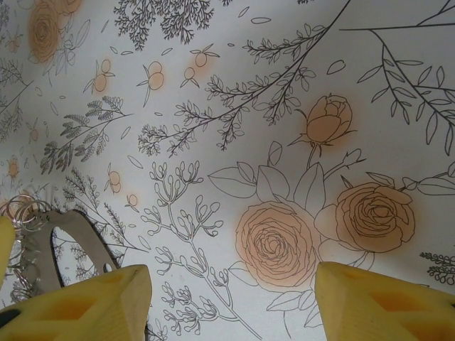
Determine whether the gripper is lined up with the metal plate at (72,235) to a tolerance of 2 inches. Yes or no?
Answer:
No.
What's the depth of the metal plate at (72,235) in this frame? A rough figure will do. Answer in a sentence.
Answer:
The camera sees the metal plate at (72,235) at a depth of 8 inches.
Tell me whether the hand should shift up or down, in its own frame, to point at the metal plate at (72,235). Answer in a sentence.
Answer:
In the tool frame, the vertical direction toward the metal plate at (72,235) is down.
